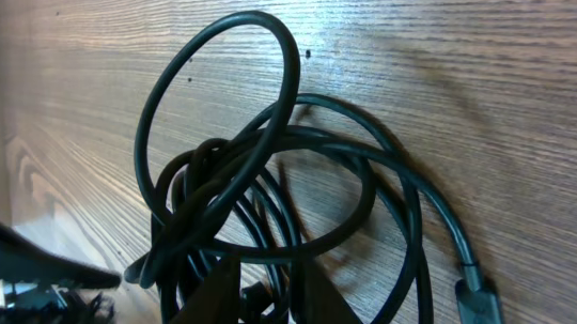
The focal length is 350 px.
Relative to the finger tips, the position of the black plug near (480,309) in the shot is lower.
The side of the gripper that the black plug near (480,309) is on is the right.
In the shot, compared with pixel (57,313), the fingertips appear higher.
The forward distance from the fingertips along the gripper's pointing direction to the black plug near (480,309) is 1 inch.
